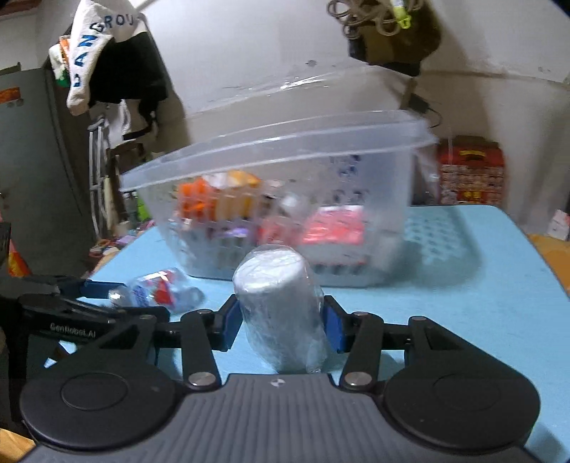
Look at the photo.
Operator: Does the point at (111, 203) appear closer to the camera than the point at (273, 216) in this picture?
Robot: No.
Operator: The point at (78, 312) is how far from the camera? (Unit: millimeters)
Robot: 133 millimeters.
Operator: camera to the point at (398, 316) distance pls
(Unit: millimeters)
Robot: 173 millimeters.
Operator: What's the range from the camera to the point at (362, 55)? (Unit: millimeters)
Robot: 583 millimeters.
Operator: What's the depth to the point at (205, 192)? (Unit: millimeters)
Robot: 200 millimeters.
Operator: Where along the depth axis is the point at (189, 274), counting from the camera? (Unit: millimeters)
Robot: 284 millimeters.
